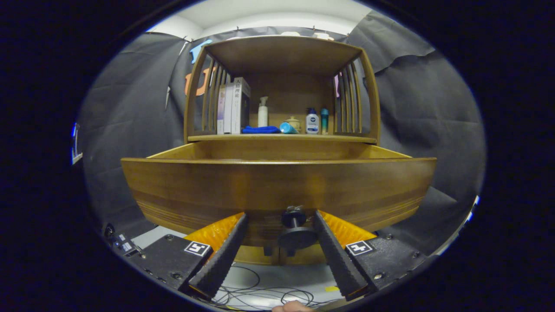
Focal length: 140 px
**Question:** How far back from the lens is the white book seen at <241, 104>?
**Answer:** about 50.3 cm

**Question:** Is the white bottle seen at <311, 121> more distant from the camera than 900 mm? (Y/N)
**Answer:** N

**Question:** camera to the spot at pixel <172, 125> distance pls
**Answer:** about 90.3 cm

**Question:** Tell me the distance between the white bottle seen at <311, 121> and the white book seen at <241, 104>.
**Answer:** about 33.1 cm

